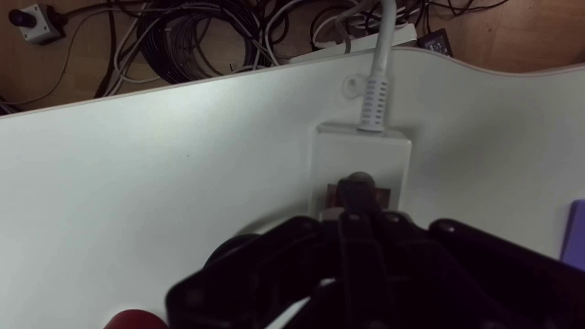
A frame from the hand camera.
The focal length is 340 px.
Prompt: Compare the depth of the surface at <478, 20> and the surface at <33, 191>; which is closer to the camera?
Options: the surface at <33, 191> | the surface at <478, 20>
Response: the surface at <33, 191>

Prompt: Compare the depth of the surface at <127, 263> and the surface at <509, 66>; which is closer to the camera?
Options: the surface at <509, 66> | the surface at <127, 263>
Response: the surface at <127, 263>

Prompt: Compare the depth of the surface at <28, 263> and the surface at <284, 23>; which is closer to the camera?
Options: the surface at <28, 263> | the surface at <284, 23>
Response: the surface at <28, 263>

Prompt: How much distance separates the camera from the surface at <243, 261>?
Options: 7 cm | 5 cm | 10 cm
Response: 10 cm

